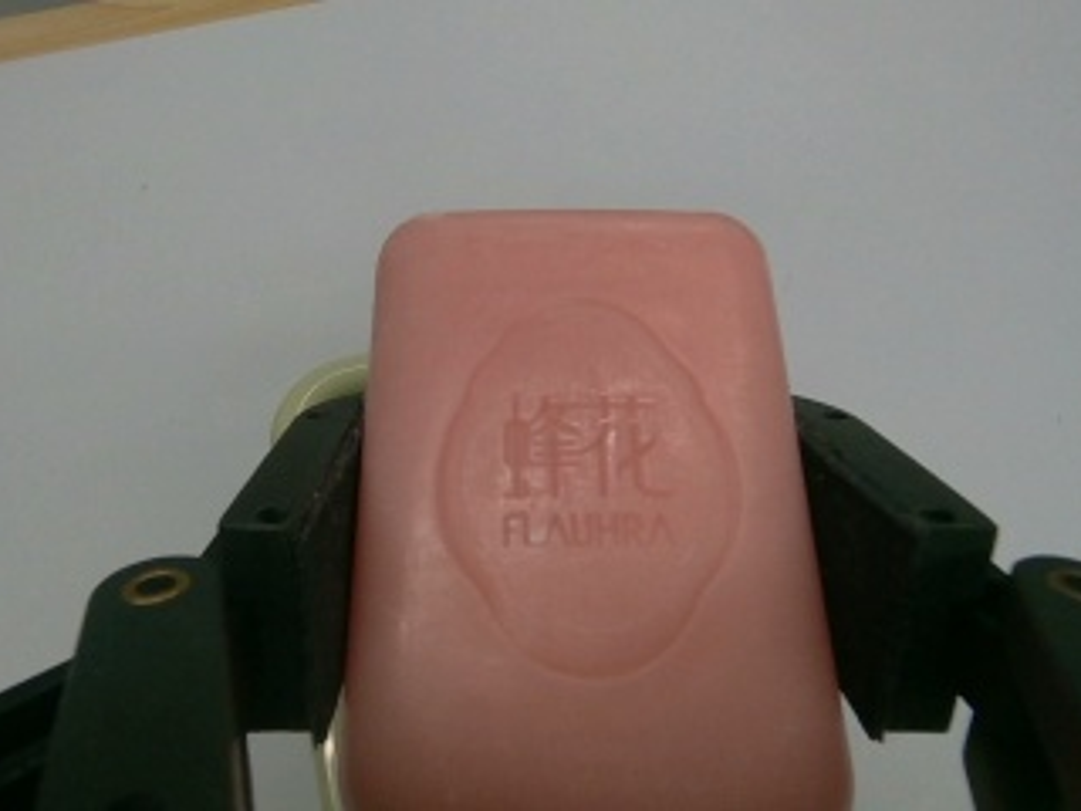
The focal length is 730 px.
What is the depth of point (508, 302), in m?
0.08
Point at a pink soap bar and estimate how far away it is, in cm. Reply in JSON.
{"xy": [592, 667], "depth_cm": 6.5}
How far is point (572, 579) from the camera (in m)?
0.07
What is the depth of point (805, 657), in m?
0.07
